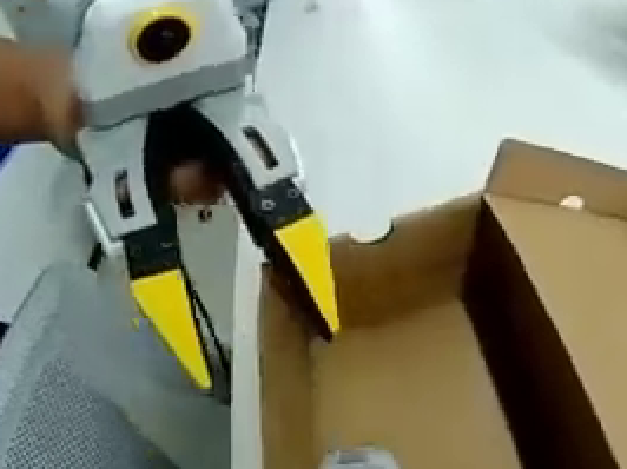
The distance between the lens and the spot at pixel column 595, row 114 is four hundred eighty-three millimetres.
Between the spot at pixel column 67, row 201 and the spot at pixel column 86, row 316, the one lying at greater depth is the spot at pixel column 67, row 201.
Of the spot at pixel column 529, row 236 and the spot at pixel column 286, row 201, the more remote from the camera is the spot at pixel column 529, row 236.
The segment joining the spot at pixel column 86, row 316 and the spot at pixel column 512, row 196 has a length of three hundred eleven millimetres.
